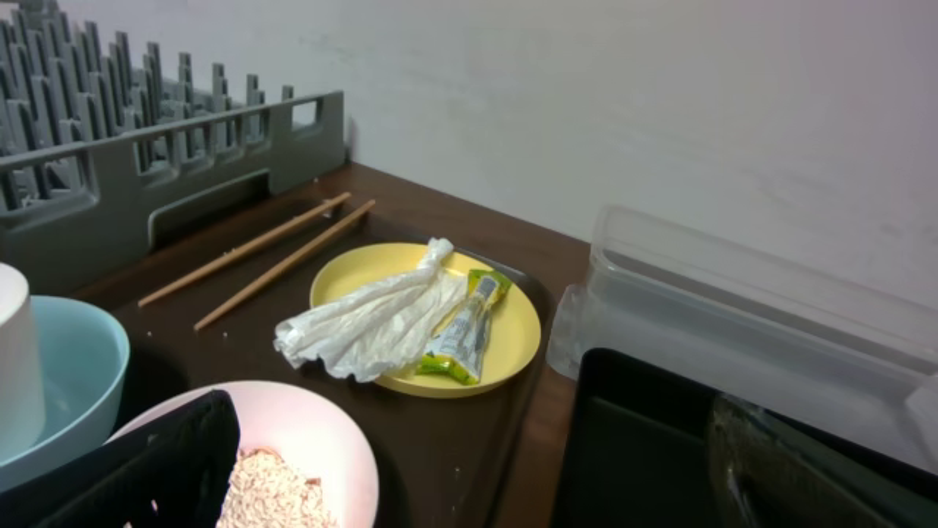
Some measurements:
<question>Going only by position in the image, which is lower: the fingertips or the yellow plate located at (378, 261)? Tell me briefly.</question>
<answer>In the image, the fingertips appear lower than the yellow plate located at (378, 261).</answer>
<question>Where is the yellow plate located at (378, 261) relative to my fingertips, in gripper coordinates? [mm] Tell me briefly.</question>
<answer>You'd move 81 mm left, 109 mm down and 322 mm forward.</answer>
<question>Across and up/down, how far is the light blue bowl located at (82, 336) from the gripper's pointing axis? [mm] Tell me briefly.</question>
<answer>Shift 214 mm left and 75 mm down.</answer>
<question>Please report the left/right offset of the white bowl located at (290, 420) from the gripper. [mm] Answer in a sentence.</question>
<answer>The side offset from the fingertips to the white bowl located at (290, 420) works out to 93 mm left.</answer>
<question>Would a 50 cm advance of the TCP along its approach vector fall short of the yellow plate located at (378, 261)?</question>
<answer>Nope.</answer>
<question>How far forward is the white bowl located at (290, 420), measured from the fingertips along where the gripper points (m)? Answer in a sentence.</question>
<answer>Only counting the approach direction, the white bowl located at (290, 420) is forward of the fingertip plane by 0.122 m.</answer>
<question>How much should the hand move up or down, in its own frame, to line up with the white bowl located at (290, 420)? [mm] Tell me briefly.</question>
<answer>It's 110 mm down in the gripper's frame.</answer>
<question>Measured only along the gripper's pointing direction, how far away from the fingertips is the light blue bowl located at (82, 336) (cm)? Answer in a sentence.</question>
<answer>The fingertips would come level with the light blue bowl located at (82, 336) after a forward move of 14.8 cm.</answer>
